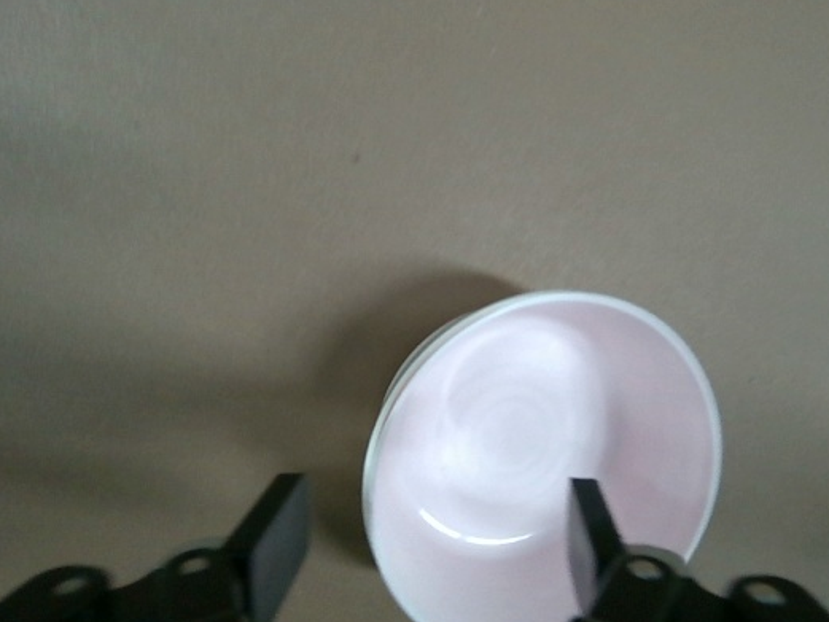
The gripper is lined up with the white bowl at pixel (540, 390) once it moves 3.3 cm to the right and 2.2 cm up.
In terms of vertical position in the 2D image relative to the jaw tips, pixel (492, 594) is further down.
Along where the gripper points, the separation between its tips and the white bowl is 6.2 cm.
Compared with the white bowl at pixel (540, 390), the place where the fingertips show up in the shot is lower.
